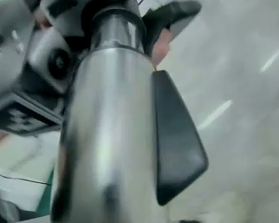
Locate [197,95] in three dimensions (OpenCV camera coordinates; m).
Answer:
(0.305, -0.087, 0.697)

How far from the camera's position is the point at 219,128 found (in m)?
0.51

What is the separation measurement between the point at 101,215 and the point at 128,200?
12 mm

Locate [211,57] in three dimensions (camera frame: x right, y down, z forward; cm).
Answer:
(41.5, -31.3, 73.5)

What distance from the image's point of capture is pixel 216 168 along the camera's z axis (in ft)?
1.43

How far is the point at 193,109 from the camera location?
68.1cm

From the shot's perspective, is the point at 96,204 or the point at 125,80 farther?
the point at 125,80

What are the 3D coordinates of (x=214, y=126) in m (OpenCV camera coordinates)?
(0.314, 0.050, 0.535)

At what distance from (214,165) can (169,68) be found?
2.772ft

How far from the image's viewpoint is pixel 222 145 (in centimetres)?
46.6

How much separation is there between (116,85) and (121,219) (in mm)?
56

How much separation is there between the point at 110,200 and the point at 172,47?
4.560 ft

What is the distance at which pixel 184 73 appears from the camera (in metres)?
0.90

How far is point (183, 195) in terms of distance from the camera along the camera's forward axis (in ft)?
1.54

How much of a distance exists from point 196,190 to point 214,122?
0.923ft

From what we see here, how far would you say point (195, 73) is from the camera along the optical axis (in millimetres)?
800

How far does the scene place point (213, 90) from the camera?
62.8cm

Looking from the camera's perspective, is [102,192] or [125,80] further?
[125,80]

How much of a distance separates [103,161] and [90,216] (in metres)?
0.02

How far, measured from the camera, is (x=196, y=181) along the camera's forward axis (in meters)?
0.46
